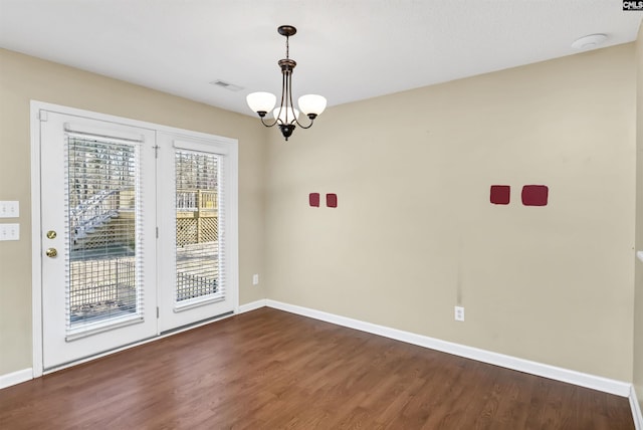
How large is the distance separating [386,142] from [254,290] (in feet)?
8.36

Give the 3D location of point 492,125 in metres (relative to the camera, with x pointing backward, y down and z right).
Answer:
(-3.03, -0.78, 1.48)

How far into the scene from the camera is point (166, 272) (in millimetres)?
3674

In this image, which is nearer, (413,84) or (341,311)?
(413,84)

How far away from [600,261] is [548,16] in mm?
1766

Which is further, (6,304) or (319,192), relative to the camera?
(319,192)

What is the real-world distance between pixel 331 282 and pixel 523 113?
2.58m

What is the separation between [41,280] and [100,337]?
72 cm

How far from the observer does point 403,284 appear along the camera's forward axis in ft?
11.7

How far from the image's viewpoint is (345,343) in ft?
11.6

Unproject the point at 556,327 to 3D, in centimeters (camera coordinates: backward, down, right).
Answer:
(-278, 89, 186)

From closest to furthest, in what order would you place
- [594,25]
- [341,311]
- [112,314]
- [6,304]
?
[594,25]
[6,304]
[112,314]
[341,311]

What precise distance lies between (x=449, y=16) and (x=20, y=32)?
2.84 metres

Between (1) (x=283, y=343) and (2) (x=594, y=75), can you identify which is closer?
(2) (x=594, y=75)

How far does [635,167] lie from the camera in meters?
2.47

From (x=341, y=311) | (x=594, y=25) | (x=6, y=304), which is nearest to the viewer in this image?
(x=594, y=25)

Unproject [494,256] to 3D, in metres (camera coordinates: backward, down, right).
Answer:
(-3.04, 0.36, 1.50)

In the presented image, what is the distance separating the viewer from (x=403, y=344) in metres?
3.50

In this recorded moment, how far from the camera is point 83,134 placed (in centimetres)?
303

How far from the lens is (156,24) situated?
227 cm

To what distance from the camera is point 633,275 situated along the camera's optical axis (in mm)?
2494

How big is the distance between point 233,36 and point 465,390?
10.1ft

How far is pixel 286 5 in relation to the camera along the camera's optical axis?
2.04 metres
